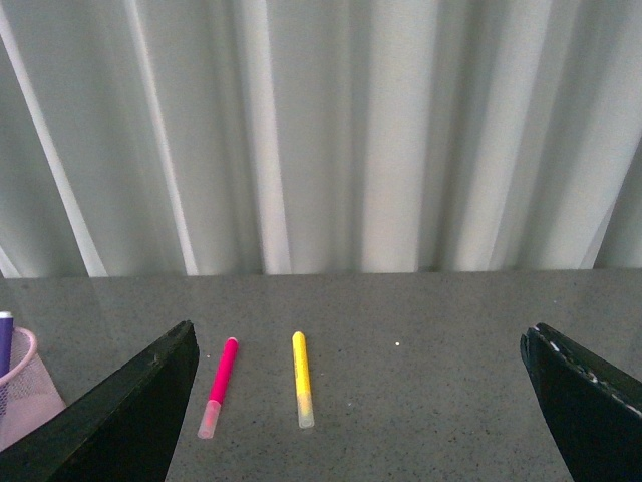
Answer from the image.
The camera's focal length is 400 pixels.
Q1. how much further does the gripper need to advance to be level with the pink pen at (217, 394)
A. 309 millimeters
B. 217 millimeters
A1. B

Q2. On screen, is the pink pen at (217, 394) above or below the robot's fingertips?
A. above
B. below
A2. B

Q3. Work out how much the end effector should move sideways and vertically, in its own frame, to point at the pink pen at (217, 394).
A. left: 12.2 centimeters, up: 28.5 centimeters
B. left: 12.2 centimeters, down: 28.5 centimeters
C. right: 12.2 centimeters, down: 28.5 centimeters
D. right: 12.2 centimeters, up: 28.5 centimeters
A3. B

